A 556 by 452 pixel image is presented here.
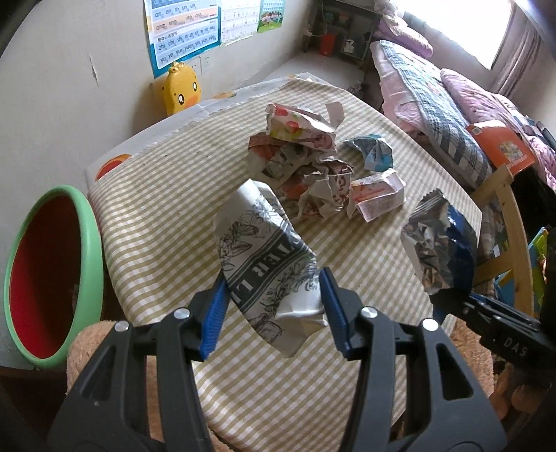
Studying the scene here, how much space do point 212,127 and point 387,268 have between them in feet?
1.016

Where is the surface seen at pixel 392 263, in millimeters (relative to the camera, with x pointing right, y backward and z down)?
(136, -224, 53)

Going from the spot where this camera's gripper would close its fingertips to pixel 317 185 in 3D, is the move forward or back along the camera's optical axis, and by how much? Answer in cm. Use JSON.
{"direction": "forward", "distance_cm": 5.8}

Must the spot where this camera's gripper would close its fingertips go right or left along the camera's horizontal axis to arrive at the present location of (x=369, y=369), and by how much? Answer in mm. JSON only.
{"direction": "right", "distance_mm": 28}

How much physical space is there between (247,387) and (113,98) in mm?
674

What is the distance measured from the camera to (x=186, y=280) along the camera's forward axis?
0.615ft

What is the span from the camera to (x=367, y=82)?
140.5 centimetres

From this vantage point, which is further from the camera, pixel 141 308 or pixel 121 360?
pixel 141 308

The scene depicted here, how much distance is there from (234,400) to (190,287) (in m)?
0.117

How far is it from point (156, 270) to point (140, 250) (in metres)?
0.028

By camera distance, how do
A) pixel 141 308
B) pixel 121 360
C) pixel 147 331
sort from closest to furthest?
pixel 121 360, pixel 147 331, pixel 141 308

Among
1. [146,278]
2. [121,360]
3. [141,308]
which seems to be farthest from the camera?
[146,278]

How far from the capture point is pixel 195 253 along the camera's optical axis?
203 mm

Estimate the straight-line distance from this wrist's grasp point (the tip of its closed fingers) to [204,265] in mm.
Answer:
99

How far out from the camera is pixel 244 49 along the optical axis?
2.875ft

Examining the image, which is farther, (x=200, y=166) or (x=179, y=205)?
(x=200, y=166)

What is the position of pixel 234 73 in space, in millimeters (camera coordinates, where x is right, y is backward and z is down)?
(-225, -918, -760)

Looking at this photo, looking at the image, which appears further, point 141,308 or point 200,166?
point 200,166

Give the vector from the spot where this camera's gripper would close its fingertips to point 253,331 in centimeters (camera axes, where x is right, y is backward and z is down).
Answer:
(-2.1, -4.4, 6.8)

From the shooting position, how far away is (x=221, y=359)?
157mm

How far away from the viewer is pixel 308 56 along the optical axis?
1.687 meters

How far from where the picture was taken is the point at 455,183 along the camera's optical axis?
0.326 m

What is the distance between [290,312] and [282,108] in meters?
0.176

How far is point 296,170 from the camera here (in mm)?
215

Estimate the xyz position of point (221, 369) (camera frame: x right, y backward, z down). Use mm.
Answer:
(-50, -152, 134)

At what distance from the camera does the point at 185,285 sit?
0.185 meters

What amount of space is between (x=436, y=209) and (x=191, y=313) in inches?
5.69
